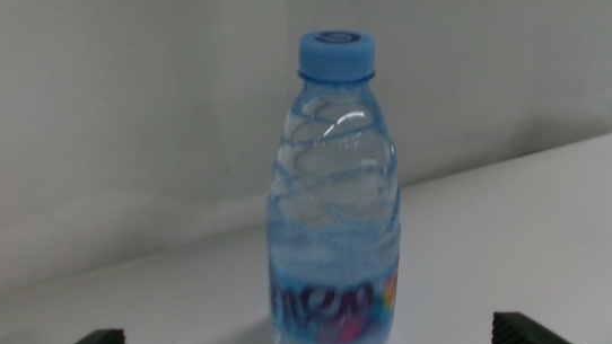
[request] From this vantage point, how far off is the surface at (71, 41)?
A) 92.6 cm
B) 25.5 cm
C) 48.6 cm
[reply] B) 25.5 cm
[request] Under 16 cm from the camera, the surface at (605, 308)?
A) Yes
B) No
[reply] B) No
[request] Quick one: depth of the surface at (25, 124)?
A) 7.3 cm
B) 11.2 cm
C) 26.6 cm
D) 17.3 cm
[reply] C) 26.6 cm
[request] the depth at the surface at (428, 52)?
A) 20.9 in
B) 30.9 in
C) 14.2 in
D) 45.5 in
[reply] C) 14.2 in
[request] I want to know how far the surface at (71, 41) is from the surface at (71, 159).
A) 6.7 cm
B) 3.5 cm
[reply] A) 6.7 cm
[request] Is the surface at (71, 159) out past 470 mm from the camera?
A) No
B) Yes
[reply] A) No
